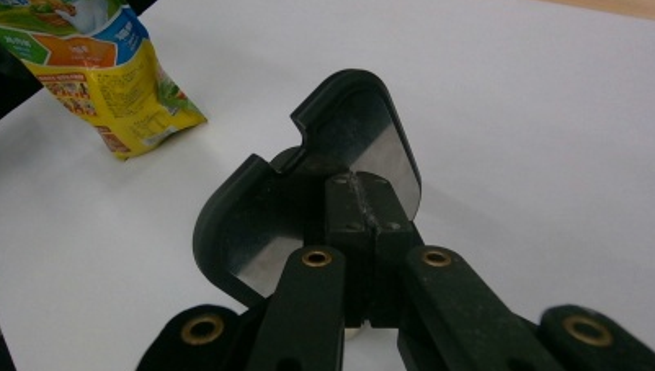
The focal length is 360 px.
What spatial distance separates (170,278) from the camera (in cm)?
26.7

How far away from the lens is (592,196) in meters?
0.213

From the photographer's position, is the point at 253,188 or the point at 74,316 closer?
the point at 253,188

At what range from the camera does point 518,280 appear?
0.660ft

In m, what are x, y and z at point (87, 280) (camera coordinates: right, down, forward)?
(-0.198, 0.078, 0.288)

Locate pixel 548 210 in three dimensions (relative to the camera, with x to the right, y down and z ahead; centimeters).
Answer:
(13.5, 1.5, 21.7)

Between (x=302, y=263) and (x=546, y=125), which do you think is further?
(x=546, y=125)

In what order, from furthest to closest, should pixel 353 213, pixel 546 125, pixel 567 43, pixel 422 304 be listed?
pixel 567 43
pixel 546 125
pixel 353 213
pixel 422 304

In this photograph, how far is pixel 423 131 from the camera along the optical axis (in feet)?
0.895

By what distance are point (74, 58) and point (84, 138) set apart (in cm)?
15.8

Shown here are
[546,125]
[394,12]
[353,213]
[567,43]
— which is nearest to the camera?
[353,213]

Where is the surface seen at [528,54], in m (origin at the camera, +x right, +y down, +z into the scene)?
(0.161, -0.105, 0.283)

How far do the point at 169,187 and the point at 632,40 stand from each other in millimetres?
389

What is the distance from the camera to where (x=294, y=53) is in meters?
0.370

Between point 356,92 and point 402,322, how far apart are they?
7.1 centimetres

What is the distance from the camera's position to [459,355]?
5.2cm

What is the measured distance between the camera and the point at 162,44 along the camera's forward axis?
0.453 metres

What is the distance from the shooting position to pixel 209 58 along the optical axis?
40.6cm

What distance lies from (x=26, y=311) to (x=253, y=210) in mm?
312

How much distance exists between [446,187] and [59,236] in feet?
1.122

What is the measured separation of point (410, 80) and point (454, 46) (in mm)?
52

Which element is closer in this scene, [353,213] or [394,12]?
[353,213]

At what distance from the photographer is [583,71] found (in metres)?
0.261
